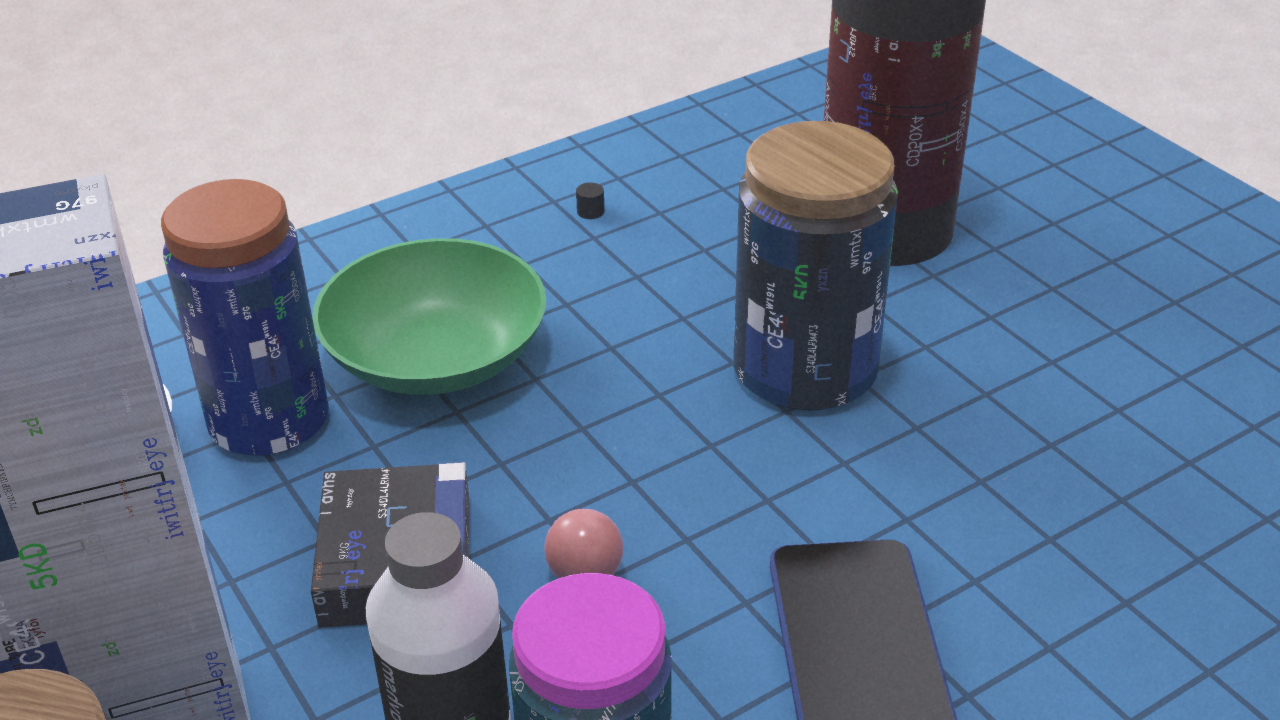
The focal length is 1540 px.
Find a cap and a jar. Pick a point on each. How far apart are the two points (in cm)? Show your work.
Cap: at (590, 200), depth ≈ 100.0 cm
Jar: at (245, 315), depth ≈ 77.1 cm
Gap across the image ≈ 18.4 cm
Depth gap = 100.0 − 77.1 = 22.9 cm
Distance = √(gap across the image² + depth gap²) = √(18.4² + 22.9²) = 29.4 cm
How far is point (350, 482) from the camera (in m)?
0.781
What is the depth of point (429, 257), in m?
0.931
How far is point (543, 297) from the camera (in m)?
0.883
